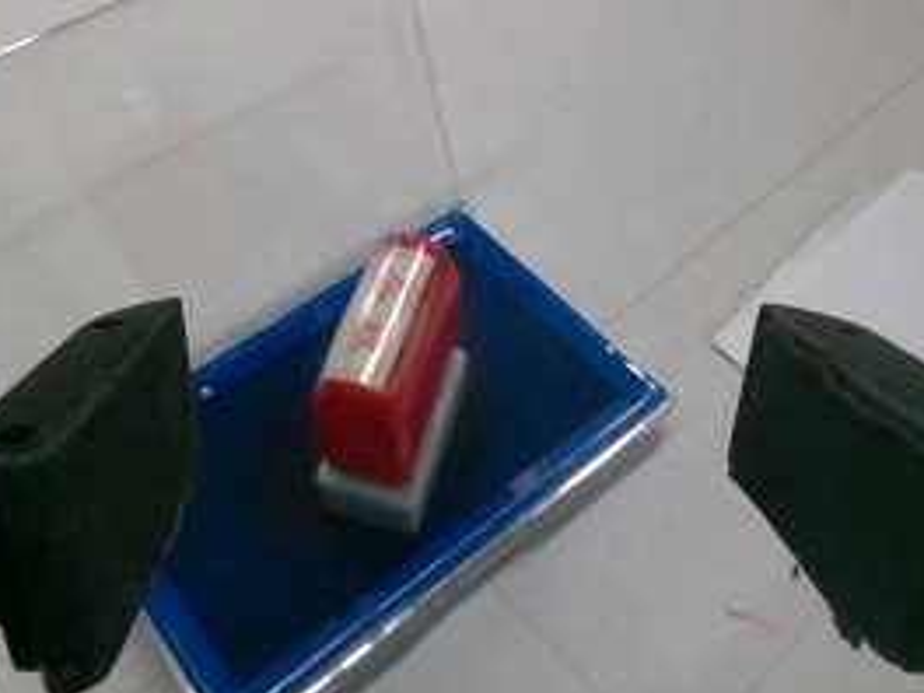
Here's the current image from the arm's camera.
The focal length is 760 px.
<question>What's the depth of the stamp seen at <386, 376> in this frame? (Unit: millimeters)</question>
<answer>roughly 149mm</answer>
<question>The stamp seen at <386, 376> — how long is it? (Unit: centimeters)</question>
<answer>roughly 6.5cm</answer>
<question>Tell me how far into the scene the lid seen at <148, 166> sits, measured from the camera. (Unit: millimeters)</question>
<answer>roughly 206mm</answer>
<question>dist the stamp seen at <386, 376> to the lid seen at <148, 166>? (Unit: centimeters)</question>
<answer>roughly 10.7cm</answer>
